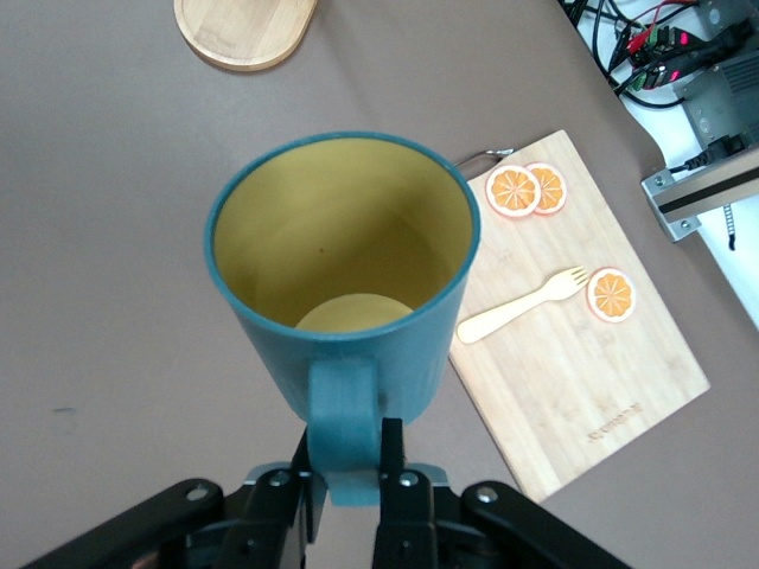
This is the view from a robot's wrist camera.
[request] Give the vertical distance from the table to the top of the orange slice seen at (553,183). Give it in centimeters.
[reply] 2.1 cm
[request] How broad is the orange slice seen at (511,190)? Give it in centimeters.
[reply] 6.0 cm
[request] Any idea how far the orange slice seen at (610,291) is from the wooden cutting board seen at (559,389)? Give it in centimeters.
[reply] 12.2 cm
